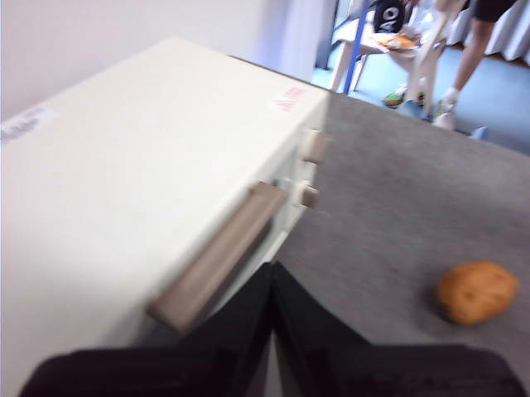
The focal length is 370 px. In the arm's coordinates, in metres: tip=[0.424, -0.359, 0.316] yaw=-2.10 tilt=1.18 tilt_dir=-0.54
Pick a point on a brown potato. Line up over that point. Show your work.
Brown potato: pixel (475, 289)
Where the gripper would land: (267, 394)
Error right in the image ~ 0.229 m
Error up in the image ~ 0.164 m
Image right, in the arm's axes = (cos(yaw), sin(yaw)) = (cos(-2.10), sin(-2.10)) = (-0.505, -0.863)
Image up, in the arm's axes = (-sin(yaw), cos(yaw)) = (0.863, -0.505)
Move = error right * image right + error up * image up = 0.229 * (-0.505, -0.863) + 0.164 * (0.863, -0.505) = (0.026, -0.280) m
New position = tip + move = (0.424, -0.359) + (0.026, -0.280) = (0.450, -0.639) m
Distance to move = sqrt(0.026**2 + (-0.280)**2) = 0.281 m
Lined up before the move (within 0.02 m)? 0.281 >= 0.02, so no
